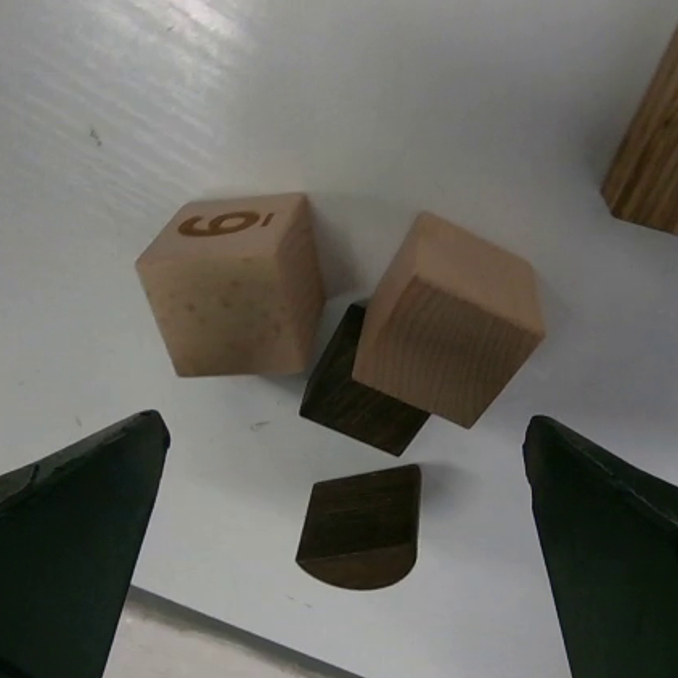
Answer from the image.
The tan cube at [449, 317] never gets reached by a sideways scan starting at the image centre if the scan goes which way, left or right?

left

Which side, right or left, should the arm veer to avoid clipping the tan cube at [449, 317]?

left

